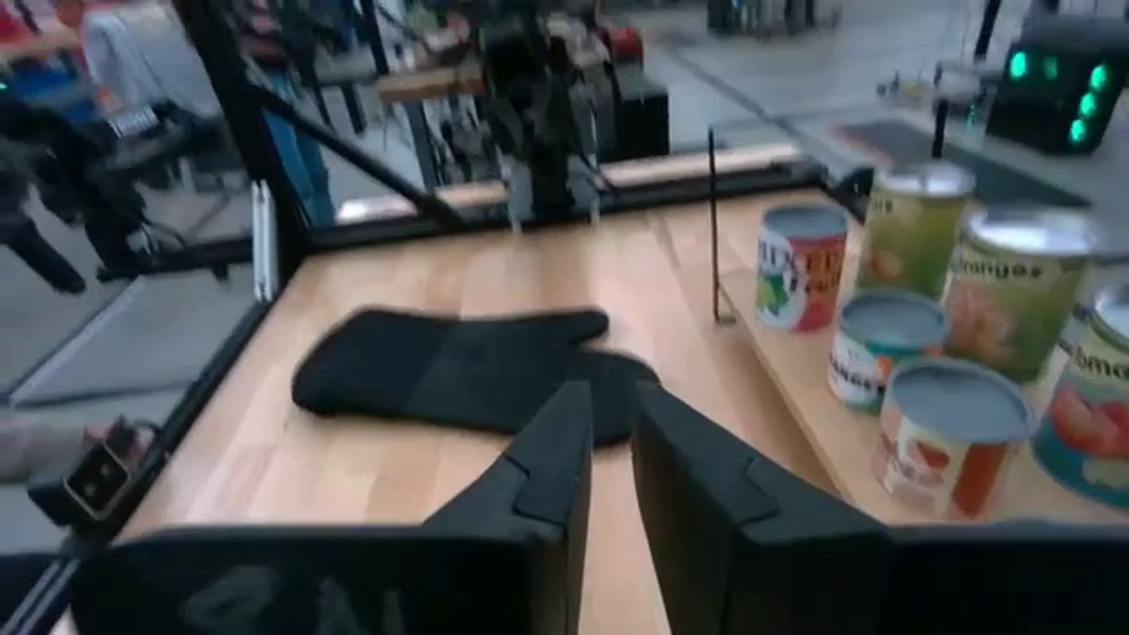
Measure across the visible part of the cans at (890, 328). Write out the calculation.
Actual size ≈ 8.3 cm
Edges: (831, 384), (925, 296)
Size in the image = √((925 − 831)² + (384 − 296)²) = 129 px
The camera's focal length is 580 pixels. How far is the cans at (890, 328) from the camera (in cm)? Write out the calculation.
Distance = focal length × actual size ÷ size in the image = 580 × 8.3 ÷ 129 = 37.3 cm
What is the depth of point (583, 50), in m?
0.576
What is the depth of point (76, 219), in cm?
73.6
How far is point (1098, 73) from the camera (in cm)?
266.9
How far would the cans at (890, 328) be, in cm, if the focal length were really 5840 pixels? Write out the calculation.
Distance = focal length × actual size ÷ size in the image = 5840 × 8.3 ÷ 129 = 375.8 cm
